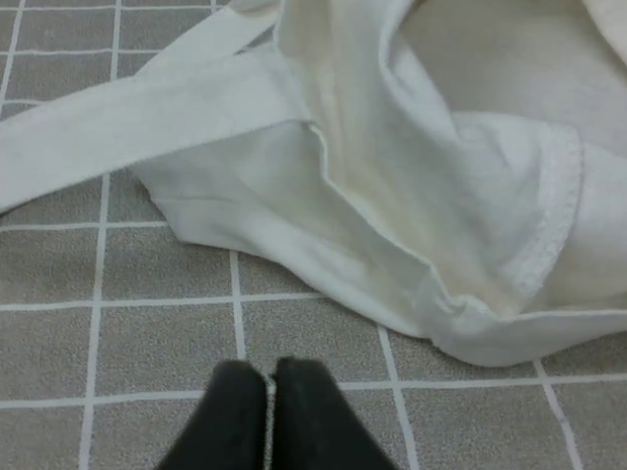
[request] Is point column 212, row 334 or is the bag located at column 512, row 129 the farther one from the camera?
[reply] point column 212, row 334
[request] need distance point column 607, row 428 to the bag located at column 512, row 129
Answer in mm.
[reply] 98 mm
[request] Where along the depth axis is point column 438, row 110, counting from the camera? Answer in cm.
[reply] 24.3 cm
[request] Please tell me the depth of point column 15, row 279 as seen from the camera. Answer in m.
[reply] 0.303 m
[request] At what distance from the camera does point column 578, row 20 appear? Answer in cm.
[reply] 41.5 cm
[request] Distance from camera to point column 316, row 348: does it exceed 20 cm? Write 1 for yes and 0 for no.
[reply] 1
